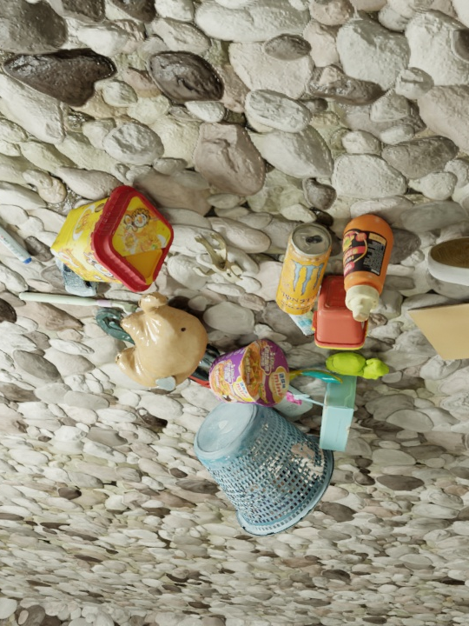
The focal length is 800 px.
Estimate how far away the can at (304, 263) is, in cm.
109.9
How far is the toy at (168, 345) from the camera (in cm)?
126.2
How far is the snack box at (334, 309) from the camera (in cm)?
114.5
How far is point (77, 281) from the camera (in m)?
1.178
